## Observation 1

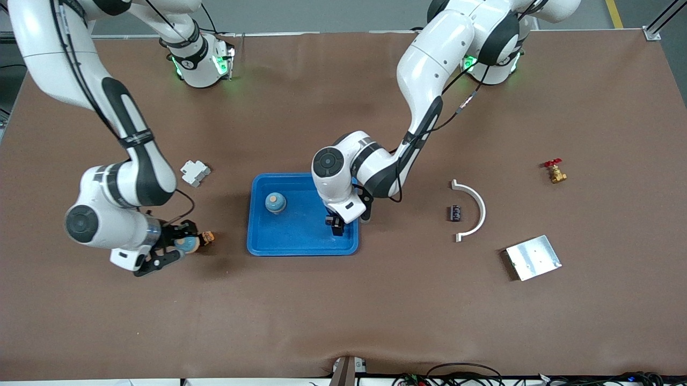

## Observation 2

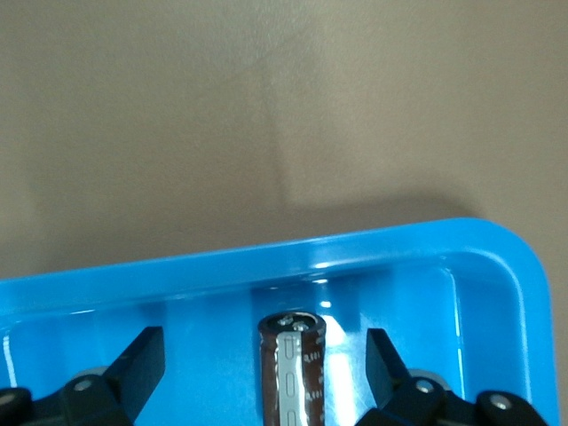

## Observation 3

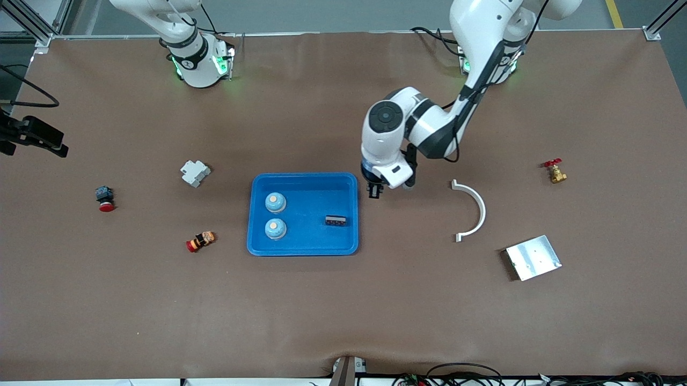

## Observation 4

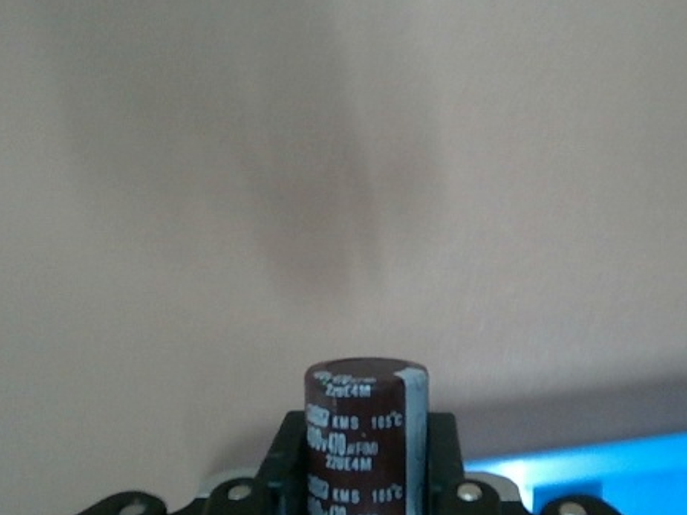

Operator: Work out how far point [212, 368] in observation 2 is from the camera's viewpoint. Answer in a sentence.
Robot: Measured from the camera, point [212, 368] in observation 2 is 16.3 cm away.
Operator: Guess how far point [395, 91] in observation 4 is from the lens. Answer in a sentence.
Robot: The camera sees point [395, 91] in observation 4 at a depth of 23.3 cm.
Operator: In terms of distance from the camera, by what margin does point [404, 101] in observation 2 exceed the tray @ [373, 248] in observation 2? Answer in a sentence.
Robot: Seen from the camera, point [404, 101] in observation 2 lies further off than the tray @ [373, 248] in observation 2 by about 2.9 cm.
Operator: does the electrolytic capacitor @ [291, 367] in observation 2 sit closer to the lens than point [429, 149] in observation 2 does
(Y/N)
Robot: Y
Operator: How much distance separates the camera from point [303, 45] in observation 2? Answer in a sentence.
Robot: The distance between the lens and point [303, 45] in observation 2 is 15.6 cm.
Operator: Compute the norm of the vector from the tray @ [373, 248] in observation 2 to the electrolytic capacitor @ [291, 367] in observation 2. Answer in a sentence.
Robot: The distance of the tray @ [373, 248] in observation 2 from the electrolytic capacitor @ [291, 367] in observation 2 is about 5.6 cm.
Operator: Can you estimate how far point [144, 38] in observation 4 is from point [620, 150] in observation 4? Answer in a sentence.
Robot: A string stretched from point [620, 150] in observation 4 to point [144, 38] in observation 4 would measure 19.4 cm.
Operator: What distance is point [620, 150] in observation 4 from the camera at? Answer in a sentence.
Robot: From where the picture was taken, point [620, 150] in observation 4 is about 23.0 cm away.
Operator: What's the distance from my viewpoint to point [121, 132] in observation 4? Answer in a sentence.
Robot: Looking through the camera, point [121, 132] in observation 4 is about 24.4 cm away.
